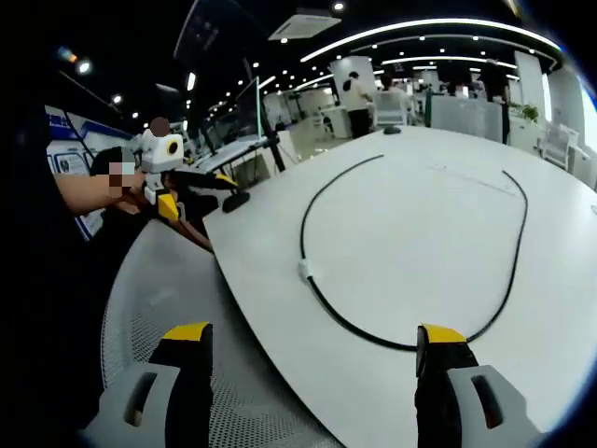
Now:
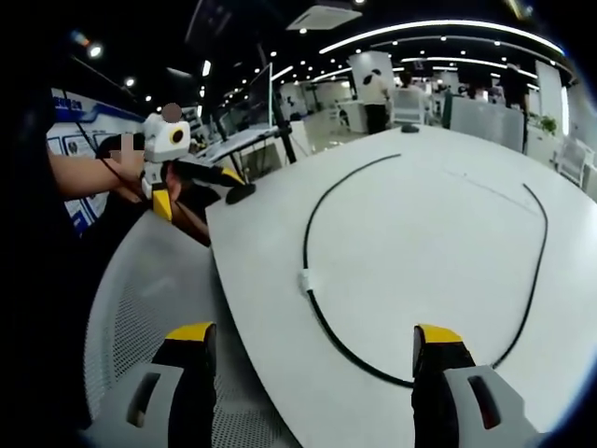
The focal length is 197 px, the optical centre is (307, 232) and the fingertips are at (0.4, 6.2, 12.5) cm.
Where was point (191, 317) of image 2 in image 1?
[202, 318]
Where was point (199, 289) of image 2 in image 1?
[206, 292]
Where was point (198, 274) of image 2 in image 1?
[204, 279]
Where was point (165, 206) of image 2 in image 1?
[172, 208]
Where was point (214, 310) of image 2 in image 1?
[222, 311]
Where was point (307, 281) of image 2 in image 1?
[307, 269]
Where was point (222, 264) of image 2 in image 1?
[226, 267]
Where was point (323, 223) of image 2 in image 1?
[316, 222]
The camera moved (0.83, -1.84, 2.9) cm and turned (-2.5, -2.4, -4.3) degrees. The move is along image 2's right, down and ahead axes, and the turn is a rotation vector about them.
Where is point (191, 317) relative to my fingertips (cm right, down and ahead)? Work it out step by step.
In image 1: (202, 318)
Lens distortion: too large to triangulate
Depth ~ 22.1 cm
Right of the camera ~ -16.1 cm
Down from the camera ~ 11.9 cm
From the fingertips = (right, down, depth) - fingertips = (-16.1, 11.9, 22.1) - (0.4, 6.2, 12.5) = (-16.5, 5.7, 9.6) cm
Between the fingers? no
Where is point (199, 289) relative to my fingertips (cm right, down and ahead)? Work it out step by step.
In image 1: (206, 292)
Lens distortion: too large to triangulate
Depth ~ 27.5 cm
Right of the camera ~ -17.6 cm
Down from the camera ~ 9.3 cm
From the fingertips = (right, down, depth) - fingertips = (-17.6, 9.3, 27.5) - (0.4, 6.2, 12.5) = (-18.0, 3.1, 15.0) cm
Between the fingers? no
